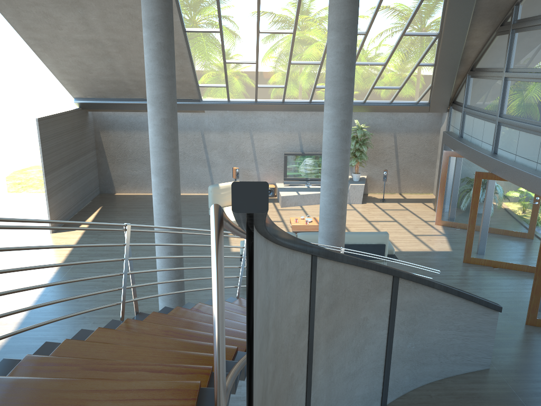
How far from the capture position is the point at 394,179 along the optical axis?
49.8 feet

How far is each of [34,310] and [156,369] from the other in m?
6.53

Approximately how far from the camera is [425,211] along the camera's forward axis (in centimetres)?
1353

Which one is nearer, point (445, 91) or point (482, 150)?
point (482, 150)

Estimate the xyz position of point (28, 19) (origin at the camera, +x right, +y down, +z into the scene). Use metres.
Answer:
(-4.84, -3.67, 9.39)

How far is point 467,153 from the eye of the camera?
34.8ft

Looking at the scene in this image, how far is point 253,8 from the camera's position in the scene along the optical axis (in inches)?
355

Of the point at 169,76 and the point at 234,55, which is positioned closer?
the point at 169,76

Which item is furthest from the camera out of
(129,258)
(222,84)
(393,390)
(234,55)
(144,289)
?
(222,84)

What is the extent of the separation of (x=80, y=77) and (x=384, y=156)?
9.17 m

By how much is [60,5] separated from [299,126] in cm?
761

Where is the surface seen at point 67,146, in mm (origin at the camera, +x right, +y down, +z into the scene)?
(-5326, -1479, 12316)

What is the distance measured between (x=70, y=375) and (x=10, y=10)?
361 inches

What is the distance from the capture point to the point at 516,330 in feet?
24.3

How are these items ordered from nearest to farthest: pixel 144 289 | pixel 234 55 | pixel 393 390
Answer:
pixel 393 390 < pixel 144 289 < pixel 234 55

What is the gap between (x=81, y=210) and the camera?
1319cm

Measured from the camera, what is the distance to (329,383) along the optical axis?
4521mm

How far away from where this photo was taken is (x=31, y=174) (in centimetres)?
1717

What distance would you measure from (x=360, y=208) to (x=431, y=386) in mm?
7972

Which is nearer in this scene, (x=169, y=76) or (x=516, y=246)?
(x=169, y=76)

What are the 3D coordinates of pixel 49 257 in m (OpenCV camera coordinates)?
(-4.70, 1.15, 9.95)

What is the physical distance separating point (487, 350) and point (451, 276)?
3.06m

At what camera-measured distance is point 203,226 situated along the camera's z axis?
1198 cm
